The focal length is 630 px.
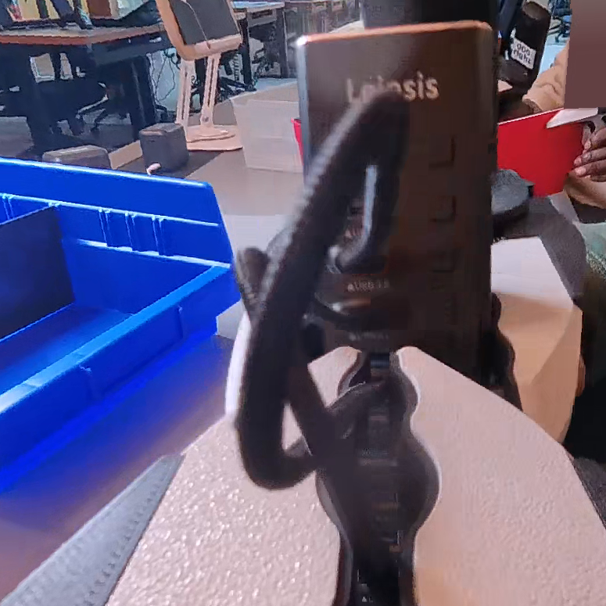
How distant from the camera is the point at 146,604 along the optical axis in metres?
0.07

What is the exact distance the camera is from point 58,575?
0.250 feet

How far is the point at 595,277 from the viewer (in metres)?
0.31

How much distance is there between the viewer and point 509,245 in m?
0.21

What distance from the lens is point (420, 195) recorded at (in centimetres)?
16.4

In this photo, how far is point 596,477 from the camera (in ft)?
0.28

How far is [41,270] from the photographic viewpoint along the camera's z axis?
49.2 cm
